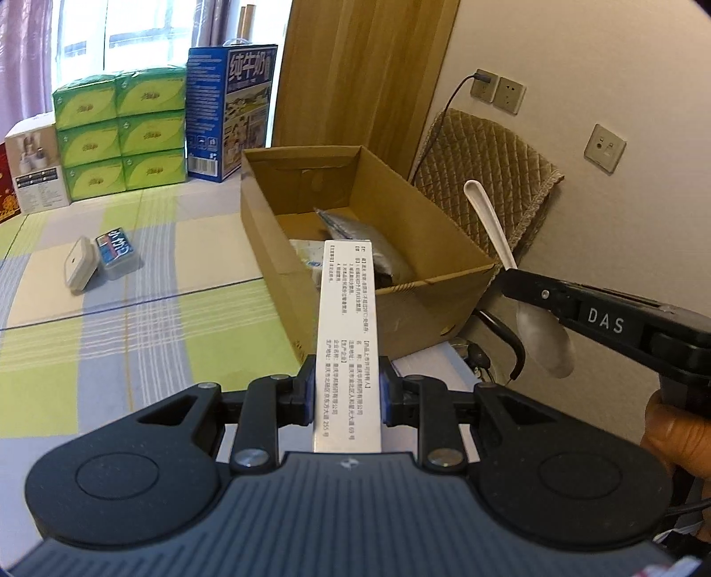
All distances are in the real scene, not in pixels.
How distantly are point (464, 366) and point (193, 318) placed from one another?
343mm

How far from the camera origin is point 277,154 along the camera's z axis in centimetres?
48.1

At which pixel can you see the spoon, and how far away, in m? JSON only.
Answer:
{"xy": [489, 217], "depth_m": 0.206}

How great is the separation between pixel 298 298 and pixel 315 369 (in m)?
0.186

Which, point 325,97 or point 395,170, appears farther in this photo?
point 395,170

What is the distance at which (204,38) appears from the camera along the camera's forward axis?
3.342 ft

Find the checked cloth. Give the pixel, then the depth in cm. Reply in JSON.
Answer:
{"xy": [133, 319], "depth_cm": 35.1}

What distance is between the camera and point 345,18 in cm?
61.4

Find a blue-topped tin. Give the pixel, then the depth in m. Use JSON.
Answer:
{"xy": [117, 252], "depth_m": 0.382}

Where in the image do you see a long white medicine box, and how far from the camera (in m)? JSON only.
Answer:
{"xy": [349, 337], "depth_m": 0.138}

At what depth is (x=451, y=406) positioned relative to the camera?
82 mm

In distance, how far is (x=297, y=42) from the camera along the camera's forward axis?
2.011 feet

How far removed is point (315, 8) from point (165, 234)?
60.2 cm

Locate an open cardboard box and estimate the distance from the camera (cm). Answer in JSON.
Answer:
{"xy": [311, 283], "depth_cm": 26.7}

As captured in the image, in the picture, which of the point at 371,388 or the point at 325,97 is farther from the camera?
the point at 325,97

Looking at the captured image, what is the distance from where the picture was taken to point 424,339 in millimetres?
382

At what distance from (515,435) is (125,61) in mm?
1876

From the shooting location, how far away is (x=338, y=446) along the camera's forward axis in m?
0.109

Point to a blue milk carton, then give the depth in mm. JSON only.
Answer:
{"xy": [230, 111], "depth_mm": 547}

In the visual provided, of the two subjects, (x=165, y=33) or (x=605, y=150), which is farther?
(x=165, y=33)

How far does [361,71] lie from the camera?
74.1cm

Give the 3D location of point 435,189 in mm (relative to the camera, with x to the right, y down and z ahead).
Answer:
(248, -268, 910)

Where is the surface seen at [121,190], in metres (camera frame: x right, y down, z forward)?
(-0.457, -0.186, 0.533)
